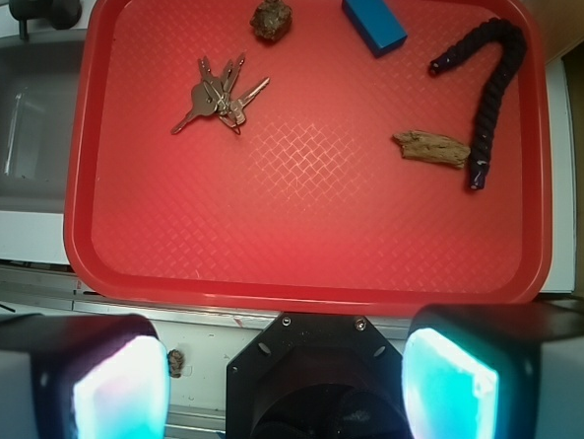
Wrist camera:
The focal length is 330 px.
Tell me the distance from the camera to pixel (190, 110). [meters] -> 0.279 metres.
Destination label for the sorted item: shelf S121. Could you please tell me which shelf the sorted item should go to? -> The sorted item should go to shelf S121.
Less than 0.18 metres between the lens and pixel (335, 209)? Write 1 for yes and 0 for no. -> 0
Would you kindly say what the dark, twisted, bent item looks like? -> A piece of thick, dark rope.
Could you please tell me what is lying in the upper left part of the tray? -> A bunch of keys.
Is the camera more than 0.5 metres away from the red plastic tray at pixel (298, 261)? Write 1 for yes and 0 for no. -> 0
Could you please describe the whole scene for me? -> A red tray holds a bunch of metal keys, a blue block, a dark twisted rope-like piece, a rough brown lump and a piece of wood-like material. Part of a grey sink is visible on the left. Dark gripper parts with bright, glowing pads show along the bottom edge.
